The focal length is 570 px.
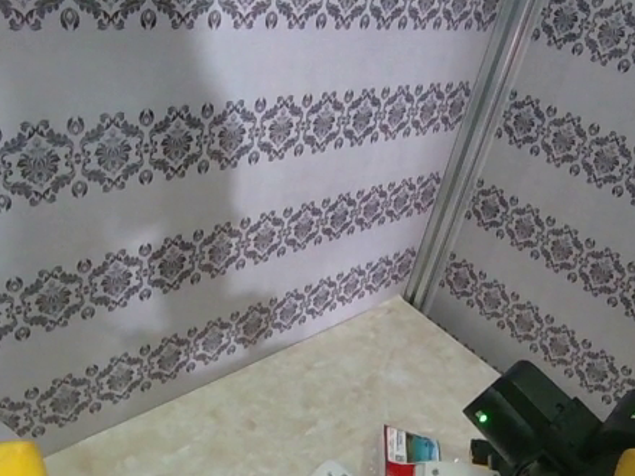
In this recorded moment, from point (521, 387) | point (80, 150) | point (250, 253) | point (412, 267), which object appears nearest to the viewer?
point (521, 387)

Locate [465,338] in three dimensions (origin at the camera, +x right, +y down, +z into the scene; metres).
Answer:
(0.244, 0.166, 0.927)

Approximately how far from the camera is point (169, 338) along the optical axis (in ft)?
2.093

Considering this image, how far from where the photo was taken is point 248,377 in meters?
0.745

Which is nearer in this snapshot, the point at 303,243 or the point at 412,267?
the point at 303,243

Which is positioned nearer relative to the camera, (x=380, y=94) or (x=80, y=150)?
(x=80, y=150)

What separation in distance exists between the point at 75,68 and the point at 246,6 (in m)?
0.154

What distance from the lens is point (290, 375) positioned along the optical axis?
2.496ft

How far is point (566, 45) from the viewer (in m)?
0.701

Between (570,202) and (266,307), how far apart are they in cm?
42.3

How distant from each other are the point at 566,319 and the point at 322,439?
383 millimetres

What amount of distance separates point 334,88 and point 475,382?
0.470 meters

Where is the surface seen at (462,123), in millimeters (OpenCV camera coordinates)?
(206, -162, 809)

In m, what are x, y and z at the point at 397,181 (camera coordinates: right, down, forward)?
(0.110, -0.077, 0.780)

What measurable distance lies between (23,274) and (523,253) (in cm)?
63.9

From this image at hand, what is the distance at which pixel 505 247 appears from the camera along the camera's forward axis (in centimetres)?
83.2

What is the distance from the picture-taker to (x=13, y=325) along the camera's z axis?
19.57 inches

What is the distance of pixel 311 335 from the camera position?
835 millimetres

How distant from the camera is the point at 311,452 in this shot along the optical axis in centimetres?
66.2

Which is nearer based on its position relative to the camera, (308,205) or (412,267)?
(308,205)

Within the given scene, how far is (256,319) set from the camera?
2.389ft

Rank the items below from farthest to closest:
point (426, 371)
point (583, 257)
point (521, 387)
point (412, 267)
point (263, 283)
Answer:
point (412, 267) > point (426, 371) > point (583, 257) > point (263, 283) > point (521, 387)

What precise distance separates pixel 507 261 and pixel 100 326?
56.9 cm
